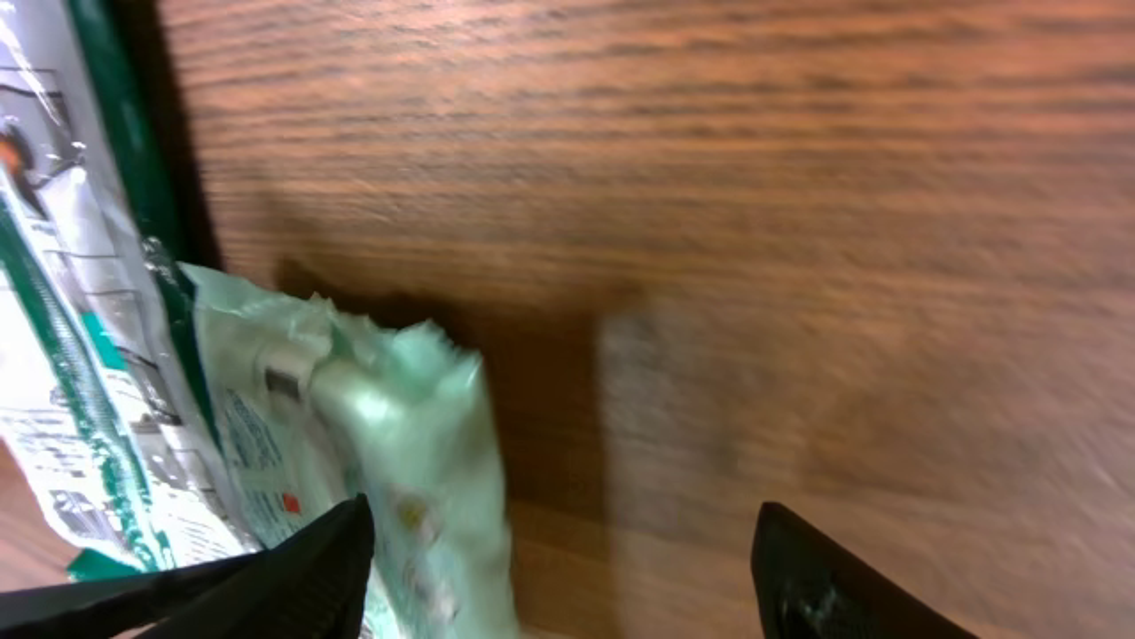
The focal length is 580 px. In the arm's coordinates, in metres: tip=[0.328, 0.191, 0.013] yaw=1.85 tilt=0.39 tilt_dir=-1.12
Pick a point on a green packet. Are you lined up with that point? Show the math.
Green packet: pixel (352, 410)
Going straight down, the gripper lands at: (608, 439)
Error right in the image ≈ -0.039 m
Error up in the image ≈ 0.014 m
Image right, in the arm's axes = (cos(yaw), sin(yaw)) = (cos(1.85), sin(1.85)) = (-0.276, 0.961)
Image up, in the arm's axes = (-sin(yaw), cos(yaw)) = (-0.961, -0.276)
Move = error right * image right + error up * image up = -0.039 * (-0.276, 0.961) + 0.014 * (-0.961, -0.276) = (-0.003, -0.041) m
Target = tip + move = (0.328, 0.191) + (-0.003, -0.041) = (0.325, 0.150) m
Distance to move = sqrt((-0.003)^2 + (-0.041)^2) = 0.041 m
Lined up (within 0.02 m)? 0.041 >= 0.02, so no
